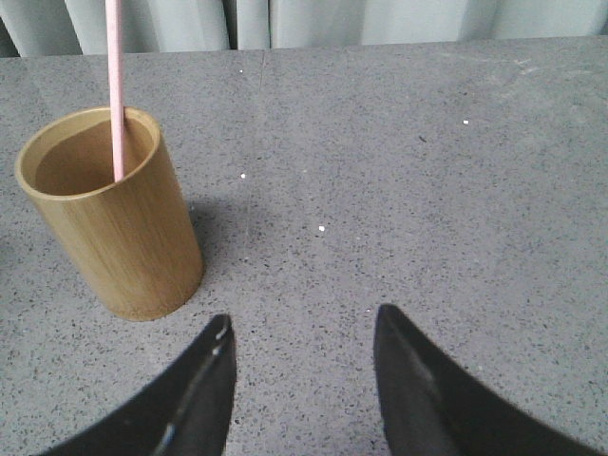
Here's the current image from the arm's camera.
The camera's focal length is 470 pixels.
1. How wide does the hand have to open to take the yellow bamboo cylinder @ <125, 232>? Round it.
It's about 8 cm across.
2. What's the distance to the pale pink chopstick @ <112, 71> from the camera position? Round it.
It's roughly 28 cm from the lens.
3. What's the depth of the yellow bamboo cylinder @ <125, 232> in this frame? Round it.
Around 26 cm.
